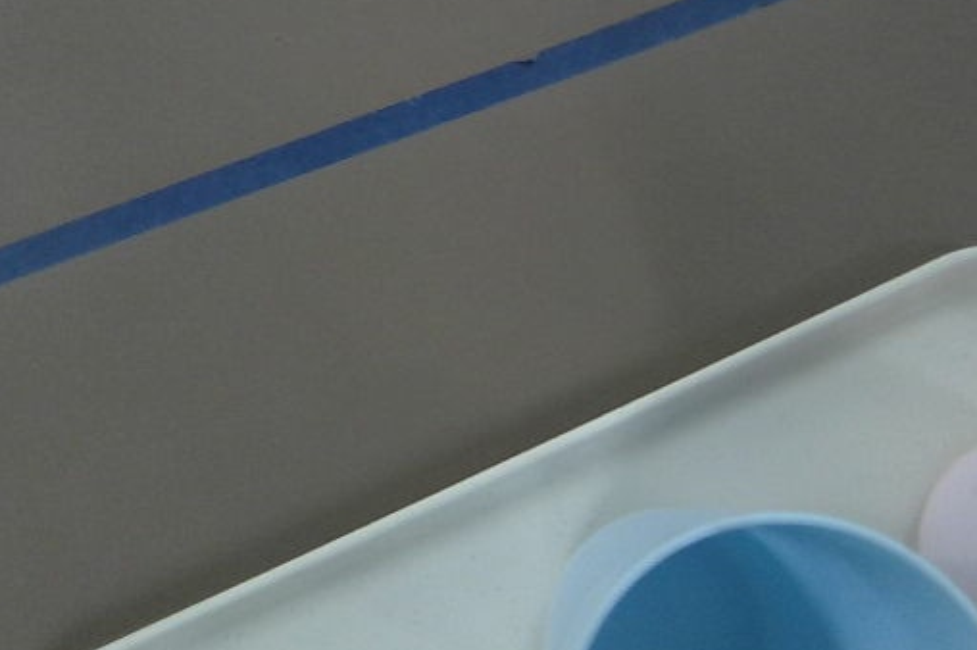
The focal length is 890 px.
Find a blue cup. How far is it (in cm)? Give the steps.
Pixel: (676, 602)
Opposite edges: (554, 602), (970, 602)
Size in pixels = 970 − 554 = 416 px
Real size ≈ 9.1 cm
Distance from the camera = focal length × real size ÷ size in pixels = 890 × 9.1 ÷ 416 = 19.5 cm
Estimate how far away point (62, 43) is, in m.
0.248
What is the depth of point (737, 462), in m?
0.222
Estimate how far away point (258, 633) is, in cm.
22.0
